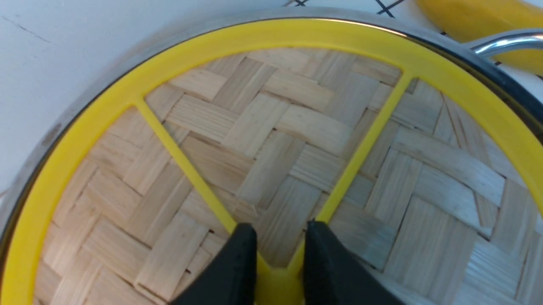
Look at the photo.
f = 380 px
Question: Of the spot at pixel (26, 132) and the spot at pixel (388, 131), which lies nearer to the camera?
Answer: spot at pixel (388, 131)

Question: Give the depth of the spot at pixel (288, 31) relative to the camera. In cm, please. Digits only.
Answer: 15.3

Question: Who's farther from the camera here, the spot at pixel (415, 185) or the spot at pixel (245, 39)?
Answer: spot at pixel (245, 39)

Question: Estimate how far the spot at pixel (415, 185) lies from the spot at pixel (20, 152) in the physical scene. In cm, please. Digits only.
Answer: 21.6

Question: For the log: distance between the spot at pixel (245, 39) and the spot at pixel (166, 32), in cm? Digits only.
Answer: 9.2

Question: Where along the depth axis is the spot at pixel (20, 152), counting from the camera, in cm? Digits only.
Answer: 22.3

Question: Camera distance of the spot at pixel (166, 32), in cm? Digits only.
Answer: 22.5

